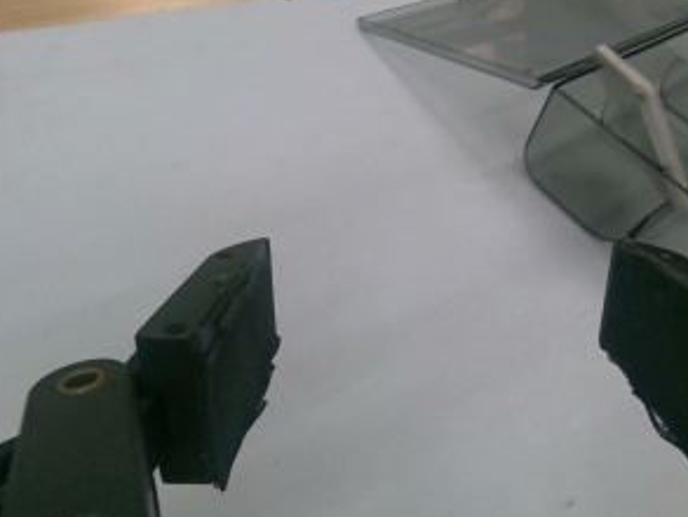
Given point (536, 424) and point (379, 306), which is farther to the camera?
point (379, 306)

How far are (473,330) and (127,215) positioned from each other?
0.133 metres

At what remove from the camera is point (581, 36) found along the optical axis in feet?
1.004

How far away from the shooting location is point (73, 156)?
0.208 m

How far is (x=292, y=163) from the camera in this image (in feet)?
0.715

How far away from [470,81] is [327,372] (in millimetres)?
183

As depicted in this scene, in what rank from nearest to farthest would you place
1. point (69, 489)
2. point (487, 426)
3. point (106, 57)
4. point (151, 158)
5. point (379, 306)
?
point (69, 489)
point (487, 426)
point (379, 306)
point (151, 158)
point (106, 57)

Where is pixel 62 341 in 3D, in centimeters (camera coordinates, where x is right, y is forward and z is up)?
(-8.6, 16.3, -2.6)

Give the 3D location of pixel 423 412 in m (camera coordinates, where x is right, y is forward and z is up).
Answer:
(0.026, 0.160, -0.049)

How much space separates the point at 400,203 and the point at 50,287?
0.424ft

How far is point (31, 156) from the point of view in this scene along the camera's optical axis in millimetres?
205

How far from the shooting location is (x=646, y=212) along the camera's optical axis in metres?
0.185

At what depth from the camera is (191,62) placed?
0.821 ft

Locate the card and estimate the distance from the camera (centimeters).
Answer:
(646, 118), 16.8 centimeters

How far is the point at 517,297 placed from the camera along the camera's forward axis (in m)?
0.189

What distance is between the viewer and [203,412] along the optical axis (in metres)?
0.068

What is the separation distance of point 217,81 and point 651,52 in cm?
22.9
